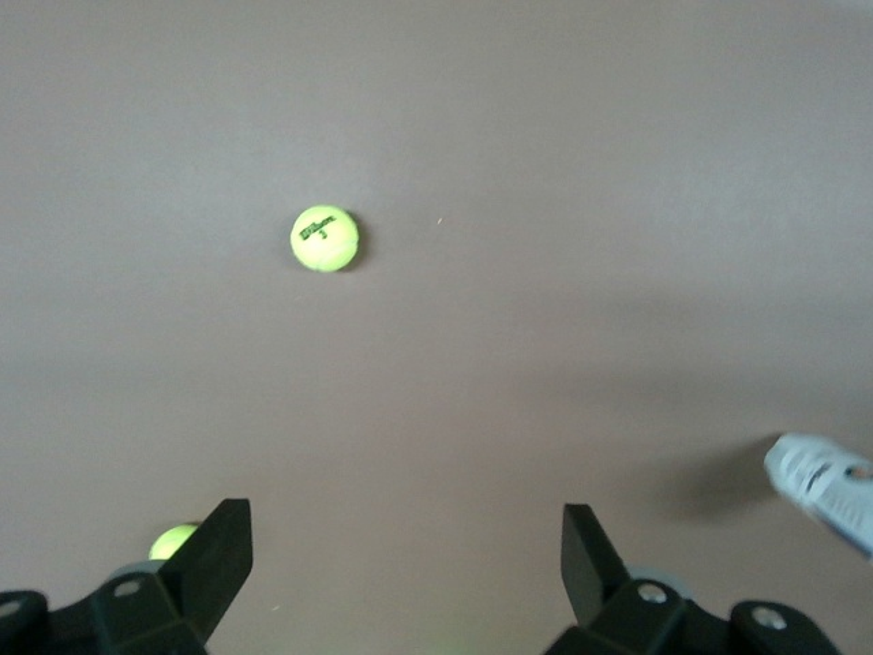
- Can I get the width of the ball at (325, 231)? (in inches) Roughly is fine. Tell me briefly.
- Probably around 3 inches.
